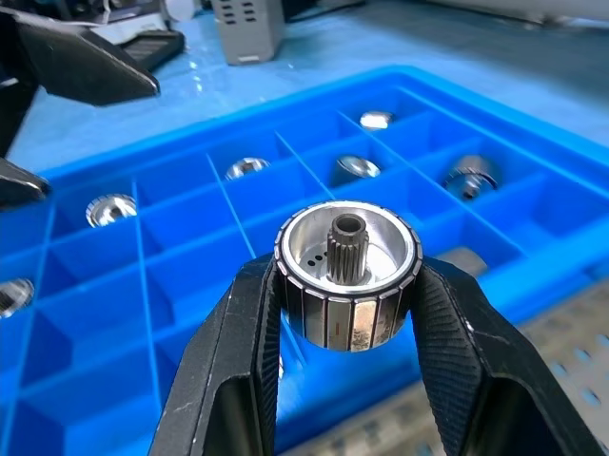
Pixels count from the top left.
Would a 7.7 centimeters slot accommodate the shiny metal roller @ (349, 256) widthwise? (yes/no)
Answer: yes
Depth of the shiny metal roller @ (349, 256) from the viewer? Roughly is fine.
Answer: 8 centimeters
